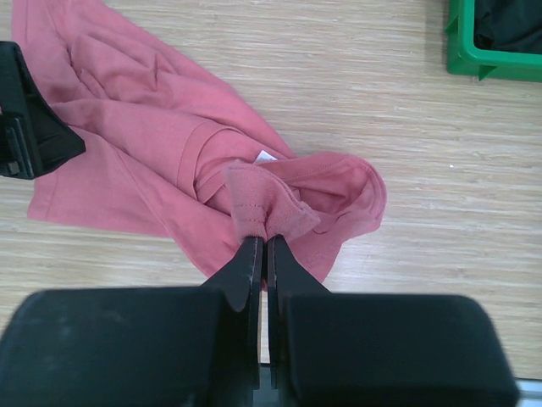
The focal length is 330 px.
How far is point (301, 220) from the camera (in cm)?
14.3
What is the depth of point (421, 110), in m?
0.40
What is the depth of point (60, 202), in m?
0.38
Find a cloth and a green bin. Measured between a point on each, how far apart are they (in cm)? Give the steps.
Cloth: pixel (174, 140), depth ~ 36.4 cm
Green bin: pixel (467, 59), depth ~ 35.4 cm
Gap in the image plane ~ 33.0 cm
Depth gap = 36.4 - 35.4 = 1.0 cm
Distance = sqrt(gap in the image plane**2 + depth gap**2) = sqrt(33.0**2 + 1.0**2) = 33.0 cm
